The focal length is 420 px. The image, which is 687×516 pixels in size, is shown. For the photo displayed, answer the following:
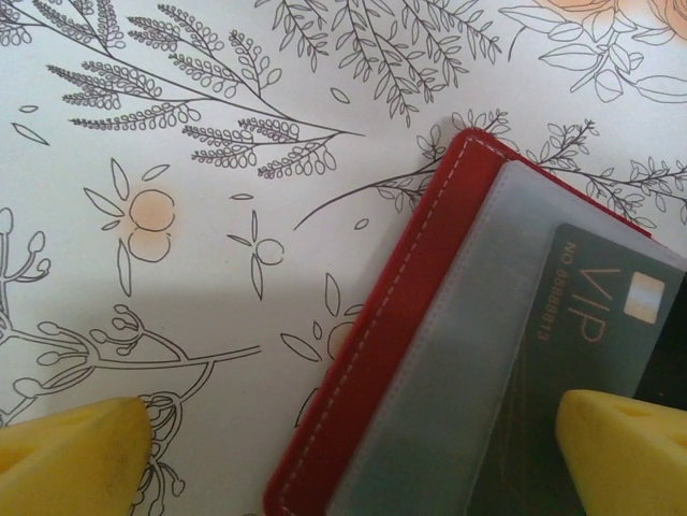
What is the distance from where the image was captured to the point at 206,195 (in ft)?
0.333

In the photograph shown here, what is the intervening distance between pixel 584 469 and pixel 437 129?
85mm

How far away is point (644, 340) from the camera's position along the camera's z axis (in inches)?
4.03

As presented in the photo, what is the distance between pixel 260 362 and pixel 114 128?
6.6cm

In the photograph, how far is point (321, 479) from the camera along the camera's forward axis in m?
0.095

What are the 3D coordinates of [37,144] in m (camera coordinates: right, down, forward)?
(-0.073, -0.027, 0.098)

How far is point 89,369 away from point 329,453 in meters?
0.058

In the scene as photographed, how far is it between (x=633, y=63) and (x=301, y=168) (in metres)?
0.102

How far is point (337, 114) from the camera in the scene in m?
0.107

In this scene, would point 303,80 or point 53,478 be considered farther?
point 303,80

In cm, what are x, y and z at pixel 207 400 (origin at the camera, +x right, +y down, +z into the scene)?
(-3.3, 3.3, 9.7)

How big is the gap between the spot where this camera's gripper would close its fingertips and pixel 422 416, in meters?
0.016

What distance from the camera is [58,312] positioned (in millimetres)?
95

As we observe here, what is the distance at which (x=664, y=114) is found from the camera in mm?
120

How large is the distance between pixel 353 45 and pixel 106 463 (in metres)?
0.111

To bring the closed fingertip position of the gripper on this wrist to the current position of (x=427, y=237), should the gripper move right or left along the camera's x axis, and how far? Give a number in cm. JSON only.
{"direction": "right", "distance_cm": 1.8}

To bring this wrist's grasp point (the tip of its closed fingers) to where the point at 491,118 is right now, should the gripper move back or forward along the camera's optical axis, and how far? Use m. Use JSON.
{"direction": "forward", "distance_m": 0.019}

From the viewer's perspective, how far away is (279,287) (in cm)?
10.2

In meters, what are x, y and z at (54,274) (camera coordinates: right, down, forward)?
(-0.068, 0.004, 0.095)

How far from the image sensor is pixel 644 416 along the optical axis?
0.075 meters

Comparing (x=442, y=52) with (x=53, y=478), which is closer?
(x=53, y=478)

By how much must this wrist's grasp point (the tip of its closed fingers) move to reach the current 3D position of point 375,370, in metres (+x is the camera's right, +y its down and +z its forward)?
(0.005, -0.009, 0.003)

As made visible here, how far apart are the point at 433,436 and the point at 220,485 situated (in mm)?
50

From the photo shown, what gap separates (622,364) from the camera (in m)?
0.101
